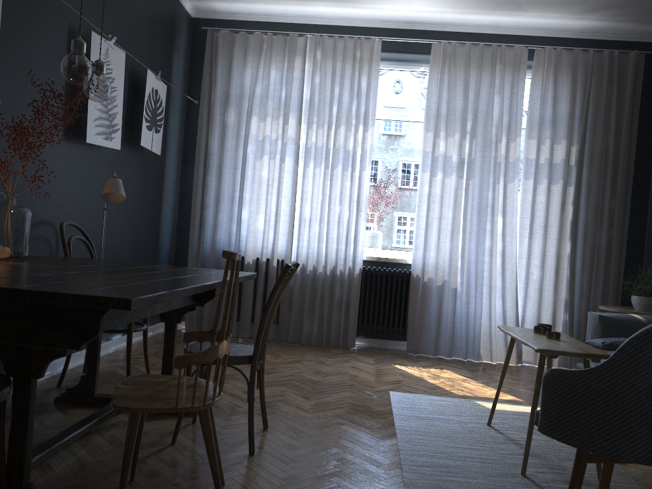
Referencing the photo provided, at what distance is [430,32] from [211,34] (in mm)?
1994

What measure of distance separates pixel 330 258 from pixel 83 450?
10.0 ft

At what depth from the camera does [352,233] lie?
508 cm

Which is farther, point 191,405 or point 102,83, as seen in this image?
point 102,83

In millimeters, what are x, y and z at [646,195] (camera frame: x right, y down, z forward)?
(2866, -522, 5048)

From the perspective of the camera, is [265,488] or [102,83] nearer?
[265,488]

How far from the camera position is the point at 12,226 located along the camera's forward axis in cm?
242

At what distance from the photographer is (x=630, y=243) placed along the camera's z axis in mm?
5058

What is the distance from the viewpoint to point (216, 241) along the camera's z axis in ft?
17.0

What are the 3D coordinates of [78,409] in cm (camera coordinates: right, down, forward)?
(-121, 76, 276)

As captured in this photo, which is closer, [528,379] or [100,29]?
[100,29]

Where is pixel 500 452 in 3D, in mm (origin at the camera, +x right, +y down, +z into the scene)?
(810, 924, 2625)

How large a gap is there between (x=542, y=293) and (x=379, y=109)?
2256 mm

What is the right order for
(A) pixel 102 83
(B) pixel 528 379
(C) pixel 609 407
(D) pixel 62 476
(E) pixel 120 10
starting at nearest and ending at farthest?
(C) pixel 609 407 < (D) pixel 62 476 < (A) pixel 102 83 < (E) pixel 120 10 < (B) pixel 528 379

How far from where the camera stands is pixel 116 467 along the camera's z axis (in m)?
2.12

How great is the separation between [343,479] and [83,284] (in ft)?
4.02

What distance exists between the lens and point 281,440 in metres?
2.55

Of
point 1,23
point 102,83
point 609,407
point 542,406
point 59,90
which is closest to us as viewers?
point 609,407

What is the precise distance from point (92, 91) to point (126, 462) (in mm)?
1500

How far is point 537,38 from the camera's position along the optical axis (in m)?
5.11

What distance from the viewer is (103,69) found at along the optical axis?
7.83 ft

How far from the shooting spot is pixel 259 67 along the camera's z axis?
5148mm

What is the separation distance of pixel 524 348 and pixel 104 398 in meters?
3.57
